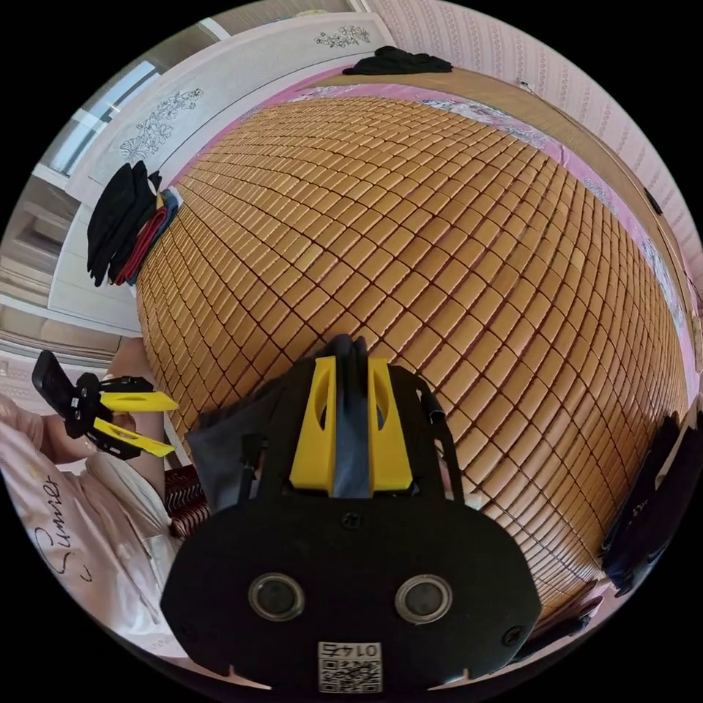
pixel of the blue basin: No blue basin in view
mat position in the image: [455, 241]
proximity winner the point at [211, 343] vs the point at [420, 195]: The point at [420, 195]
